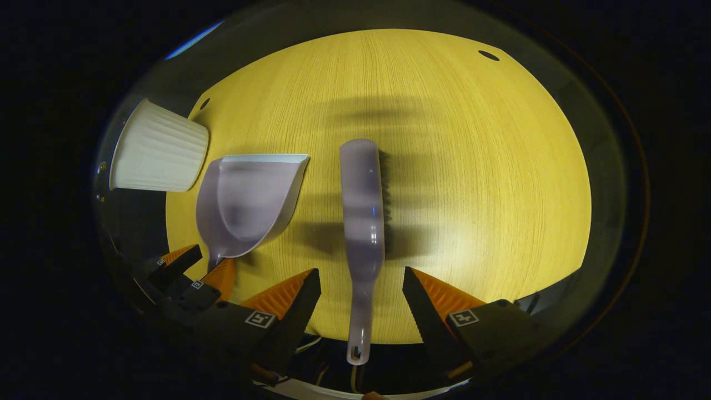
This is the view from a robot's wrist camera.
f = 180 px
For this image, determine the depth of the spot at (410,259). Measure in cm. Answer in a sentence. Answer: By my estimate, the spot at (410,259) is 17.1 cm from the camera.
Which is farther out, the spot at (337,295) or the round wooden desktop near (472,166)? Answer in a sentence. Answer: From the camera's viewpoint, the farther of the spot at (337,295) and the round wooden desktop near (472,166) is the spot at (337,295).
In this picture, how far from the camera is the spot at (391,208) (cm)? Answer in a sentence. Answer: In camera coordinates, the spot at (391,208) has a depth of 17.4 cm.
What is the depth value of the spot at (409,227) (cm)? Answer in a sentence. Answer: The spot at (409,227) has a depth from the camera of 17.1 cm.
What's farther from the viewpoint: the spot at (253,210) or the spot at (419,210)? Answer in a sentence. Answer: Between the spot at (253,210) and the spot at (419,210), the more distant from the lens is the spot at (253,210).
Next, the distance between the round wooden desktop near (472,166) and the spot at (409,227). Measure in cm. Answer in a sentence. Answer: A straight line from the round wooden desktop near (472,166) to the spot at (409,227) would be 10.1 cm long.
